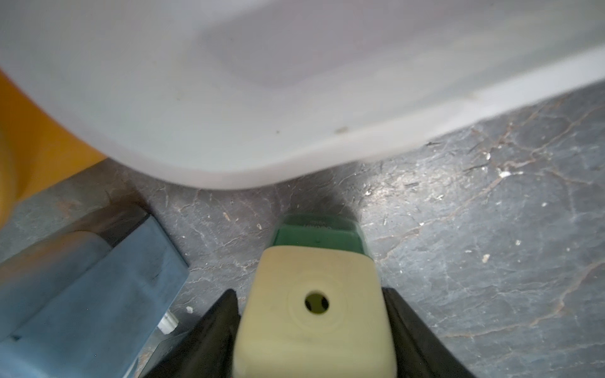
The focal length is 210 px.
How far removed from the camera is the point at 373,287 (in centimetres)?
8.2

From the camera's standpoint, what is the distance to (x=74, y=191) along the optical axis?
13.7cm

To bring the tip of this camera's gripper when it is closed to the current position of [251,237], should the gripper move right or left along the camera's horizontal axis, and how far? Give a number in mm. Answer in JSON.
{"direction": "left", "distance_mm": 36}

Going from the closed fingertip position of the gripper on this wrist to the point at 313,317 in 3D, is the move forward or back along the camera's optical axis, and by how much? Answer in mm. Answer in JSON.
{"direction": "back", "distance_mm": 23}

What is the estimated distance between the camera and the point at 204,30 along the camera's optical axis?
93mm

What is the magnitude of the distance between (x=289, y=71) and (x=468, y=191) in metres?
0.11

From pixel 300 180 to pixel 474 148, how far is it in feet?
0.30

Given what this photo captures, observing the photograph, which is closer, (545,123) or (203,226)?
(545,123)

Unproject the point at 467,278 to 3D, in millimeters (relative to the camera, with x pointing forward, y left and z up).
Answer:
(142, -109, -60)

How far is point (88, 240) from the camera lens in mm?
102

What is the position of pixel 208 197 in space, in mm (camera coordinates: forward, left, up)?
(132, 60, -8)

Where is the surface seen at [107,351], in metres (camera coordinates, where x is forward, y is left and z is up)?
(0.097, 0.091, -0.072)

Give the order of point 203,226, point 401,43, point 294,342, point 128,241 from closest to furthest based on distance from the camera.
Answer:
point 294,342 < point 401,43 < point 128,241 < point 203,226

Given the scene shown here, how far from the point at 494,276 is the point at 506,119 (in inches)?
3.90

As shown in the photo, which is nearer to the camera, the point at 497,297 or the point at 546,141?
the point at 546,141

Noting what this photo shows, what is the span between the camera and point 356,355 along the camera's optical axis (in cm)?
6.5

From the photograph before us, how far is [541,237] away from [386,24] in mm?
146

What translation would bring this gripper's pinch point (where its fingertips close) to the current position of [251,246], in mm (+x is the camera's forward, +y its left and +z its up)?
(50, 37, 10)

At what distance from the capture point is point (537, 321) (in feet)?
0.50

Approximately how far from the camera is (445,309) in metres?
0.15

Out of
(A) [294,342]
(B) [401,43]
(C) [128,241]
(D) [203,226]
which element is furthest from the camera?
(D) [203,226]

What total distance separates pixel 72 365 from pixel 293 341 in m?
0.10

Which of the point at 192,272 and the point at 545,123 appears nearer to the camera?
the point at 545,123

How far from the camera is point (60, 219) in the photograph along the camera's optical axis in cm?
14.8

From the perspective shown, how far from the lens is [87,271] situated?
0.10m

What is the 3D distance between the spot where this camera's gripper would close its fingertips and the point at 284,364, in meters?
0.03

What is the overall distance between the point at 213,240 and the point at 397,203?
0.12m
